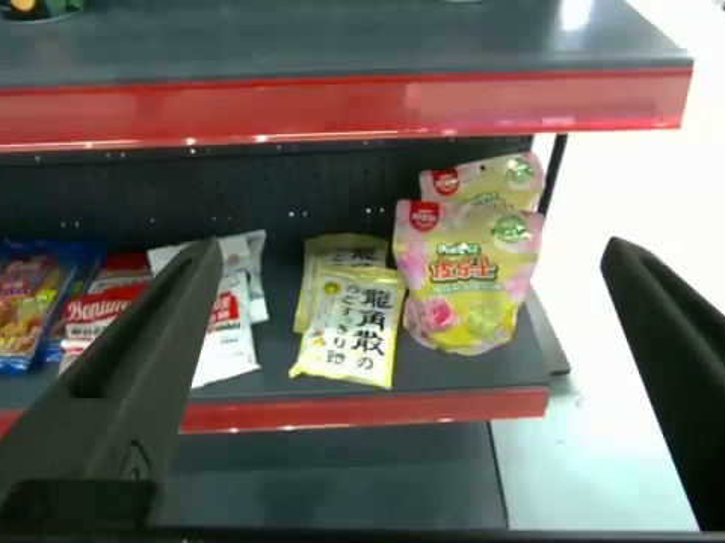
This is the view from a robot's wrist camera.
I'd like the distance from the camera to the surface at (600, 147). [meters] Number only.
Answer: 1.84
1 m: is the surface at (561, 225) farther than that from the camera? (Y/N)
Answer: Y
i need the depth for the surface at (712, 42)
[meters] Number only.
Answer: 2.33
depth of the surface at (240, 356)
[meters] Number only.
Answer: 0.66
